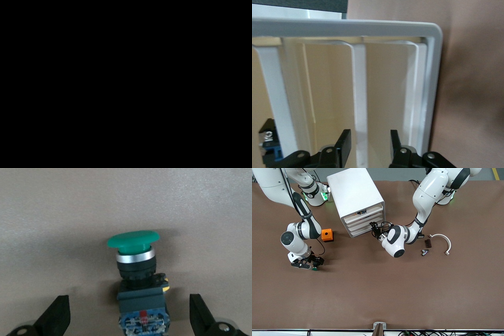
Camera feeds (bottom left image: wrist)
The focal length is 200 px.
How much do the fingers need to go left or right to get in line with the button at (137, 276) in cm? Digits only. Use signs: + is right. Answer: 0.7
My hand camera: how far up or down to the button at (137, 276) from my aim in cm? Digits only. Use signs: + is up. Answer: 2.7
